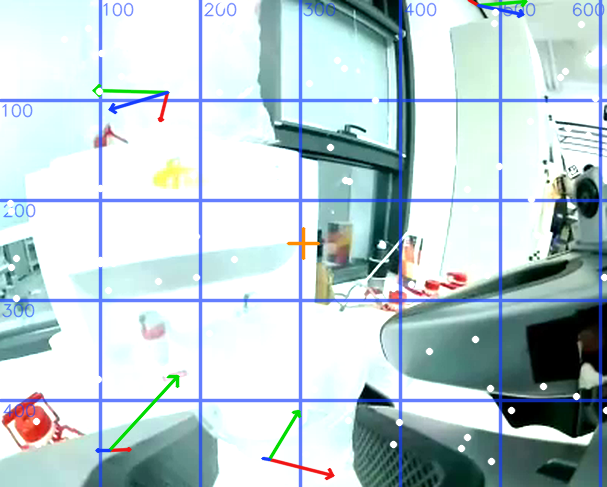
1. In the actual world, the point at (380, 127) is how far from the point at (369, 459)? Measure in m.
1.457 meters.
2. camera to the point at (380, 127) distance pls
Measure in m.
1.254 meters.
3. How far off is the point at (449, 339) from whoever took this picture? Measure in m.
0.067 meters.
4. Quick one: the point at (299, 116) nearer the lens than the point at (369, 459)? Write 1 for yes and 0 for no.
0
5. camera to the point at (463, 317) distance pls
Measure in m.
0.064 meters.
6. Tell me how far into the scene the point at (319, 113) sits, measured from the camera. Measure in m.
1.002 meters.
